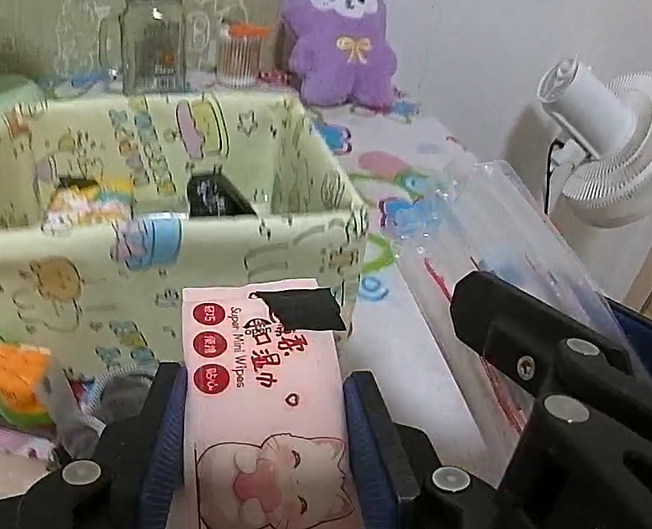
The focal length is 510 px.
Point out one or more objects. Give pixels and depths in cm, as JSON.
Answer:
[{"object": "pink wipes pack", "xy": [269, 449], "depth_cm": 10.7}]

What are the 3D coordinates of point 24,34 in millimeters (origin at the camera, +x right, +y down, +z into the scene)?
(-401, -314, 546)

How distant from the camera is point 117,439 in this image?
8.6 centimetres

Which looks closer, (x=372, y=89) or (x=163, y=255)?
(x=163, y=255)

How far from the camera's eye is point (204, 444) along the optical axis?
0.347 ft

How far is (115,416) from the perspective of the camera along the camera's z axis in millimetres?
191

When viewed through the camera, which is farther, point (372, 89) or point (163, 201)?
point (372, 89)

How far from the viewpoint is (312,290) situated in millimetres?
142

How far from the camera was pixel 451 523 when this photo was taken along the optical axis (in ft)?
0.237

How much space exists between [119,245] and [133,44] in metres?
0.399

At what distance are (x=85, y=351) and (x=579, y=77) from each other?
0.733m

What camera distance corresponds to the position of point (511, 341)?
0.345 feet

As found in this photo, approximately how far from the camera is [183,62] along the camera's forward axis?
522 mm

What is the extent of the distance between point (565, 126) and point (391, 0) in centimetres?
33.0

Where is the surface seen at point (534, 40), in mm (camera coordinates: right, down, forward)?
(378, -385, 775)

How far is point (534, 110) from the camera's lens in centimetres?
86.5

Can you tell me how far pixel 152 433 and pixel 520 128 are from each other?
0.935 m

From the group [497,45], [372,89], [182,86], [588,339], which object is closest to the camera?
[588,339]
